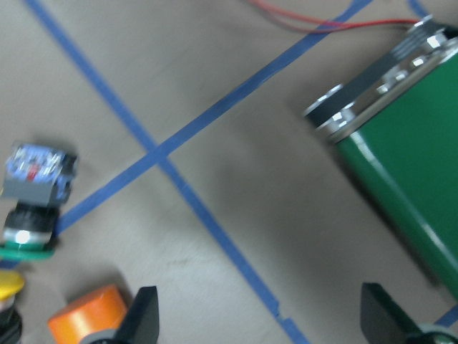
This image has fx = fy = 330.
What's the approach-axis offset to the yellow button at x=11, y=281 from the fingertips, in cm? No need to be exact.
6 centimeters
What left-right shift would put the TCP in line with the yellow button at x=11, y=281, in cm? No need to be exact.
left: 16 centimeters
